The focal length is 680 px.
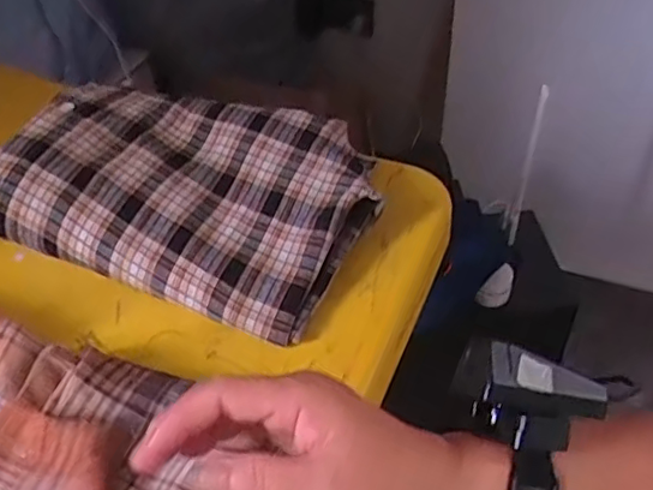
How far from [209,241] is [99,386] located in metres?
0.129

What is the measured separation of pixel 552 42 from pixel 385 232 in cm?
36.0

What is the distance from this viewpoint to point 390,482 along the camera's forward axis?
299 millimetres

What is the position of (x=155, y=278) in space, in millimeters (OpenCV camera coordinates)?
(-118, 23, 471)

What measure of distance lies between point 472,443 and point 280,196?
0.244 m

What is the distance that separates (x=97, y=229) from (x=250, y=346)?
0.140 m

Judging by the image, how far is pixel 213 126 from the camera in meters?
0.561

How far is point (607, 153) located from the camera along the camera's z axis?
39.36 inches

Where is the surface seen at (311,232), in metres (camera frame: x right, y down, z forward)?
(-0.011, -0.009, 0.477)

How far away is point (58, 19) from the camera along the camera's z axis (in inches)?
35.40

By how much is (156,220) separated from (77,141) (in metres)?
0.108

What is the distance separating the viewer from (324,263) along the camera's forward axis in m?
0.470

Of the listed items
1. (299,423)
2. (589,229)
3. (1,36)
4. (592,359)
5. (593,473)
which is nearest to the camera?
(299,423)

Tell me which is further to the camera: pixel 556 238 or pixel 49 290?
pixel 556 238

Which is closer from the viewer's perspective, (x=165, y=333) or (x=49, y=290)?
(x=165, y=333)

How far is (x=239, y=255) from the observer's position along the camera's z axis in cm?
47.9

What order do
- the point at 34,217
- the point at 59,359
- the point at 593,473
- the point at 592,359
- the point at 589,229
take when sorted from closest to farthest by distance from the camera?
the point at 593,473, the point at 59,359, the point at 34,217, the point at 589,229, the point at 592,359

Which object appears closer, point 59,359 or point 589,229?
point 59,359

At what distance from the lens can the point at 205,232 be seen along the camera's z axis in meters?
0.489

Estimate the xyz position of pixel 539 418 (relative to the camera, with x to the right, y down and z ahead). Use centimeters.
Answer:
(9.9, 8.1, 31.9)

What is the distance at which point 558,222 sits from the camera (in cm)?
115.8

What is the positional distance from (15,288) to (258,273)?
200 millimetres

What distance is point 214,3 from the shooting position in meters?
1.329
